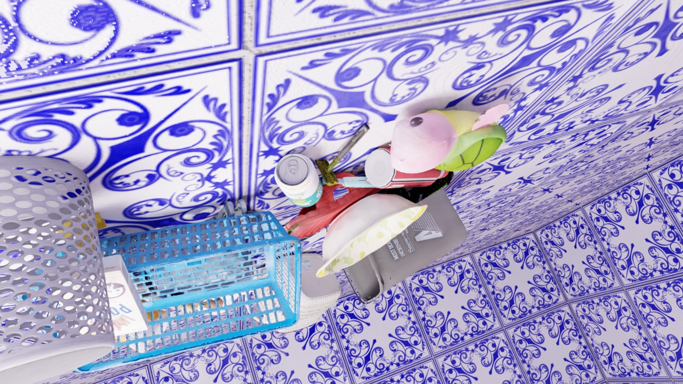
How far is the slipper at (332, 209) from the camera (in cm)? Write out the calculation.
Edges: (300, 238), (376, 188)
Real size across the line of sight ≈ 15.1 cm
Size in pixels = sqrt((376 - 300)^2 + (238 - 188)^2) = 91 px
Focal length ≈ 490 px
Distance from the camera = focal length * real size / size in pixels = 490 * 15.1 / 91 = 81.3 cm
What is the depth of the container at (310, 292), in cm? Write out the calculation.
Edges: (317, 253), (290, 332)
Real size across the line of sight ≈ 21.6 cm
Size in pixels = sqrt((317 - 290)^2 + (332 - 253)^2) = 83 px
Distance from the camera = focal length * real size / size in pixels = 490 * 21.6 / 83 = 127.5 cm
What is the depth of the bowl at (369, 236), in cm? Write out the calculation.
Edges: (318, 277), (425, 204)
Real size across the line of sight ≈ 21.3 cm
Size in pixels = sqrt((425 - 318)^2 + (277 - 204)^2) = 130 px
Distance from the camera = focal length * real size / size in pixels = 490 * 21.3 / 130 = 80.3 cm
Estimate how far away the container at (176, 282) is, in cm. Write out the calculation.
Edges: (82, 366), (289, 325)
Real size across the line of sight ≈ 32.4 cm
Size in pixels = sqrt((289 - 82)^2 + (366 - 325)^2) = 211 px
Distance from the camera = focal length * real size / size in pixels = 490 * 32.4 / 211 = 75.2 cm
